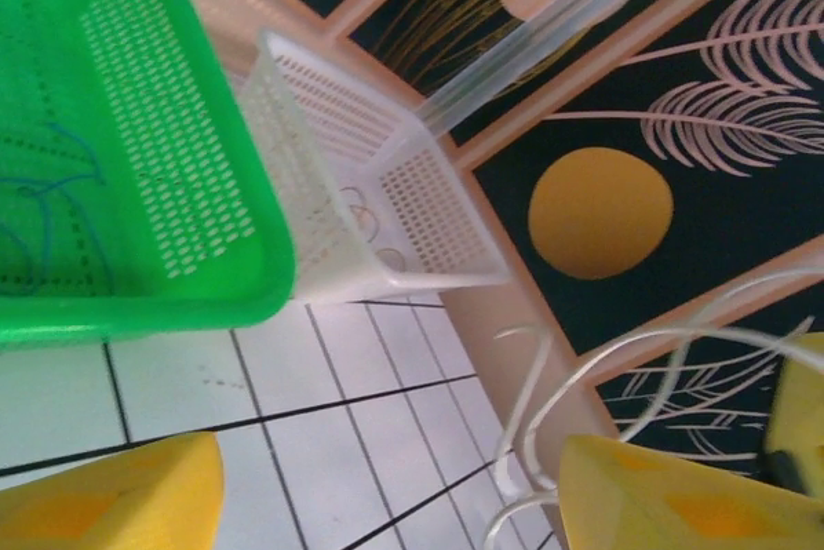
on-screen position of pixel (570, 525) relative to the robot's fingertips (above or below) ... below
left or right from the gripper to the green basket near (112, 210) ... left
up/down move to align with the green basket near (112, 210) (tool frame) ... down 56mm
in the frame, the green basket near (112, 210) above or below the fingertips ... above
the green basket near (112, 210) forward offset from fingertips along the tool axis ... 267mm
